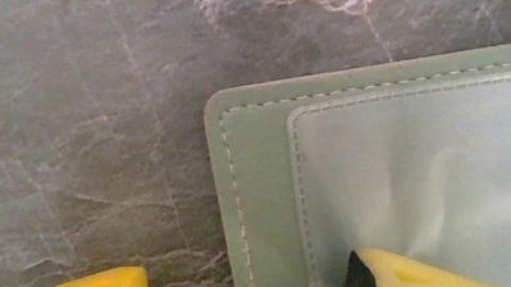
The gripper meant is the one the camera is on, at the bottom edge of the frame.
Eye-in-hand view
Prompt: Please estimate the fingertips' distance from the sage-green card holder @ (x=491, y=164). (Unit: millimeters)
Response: 50

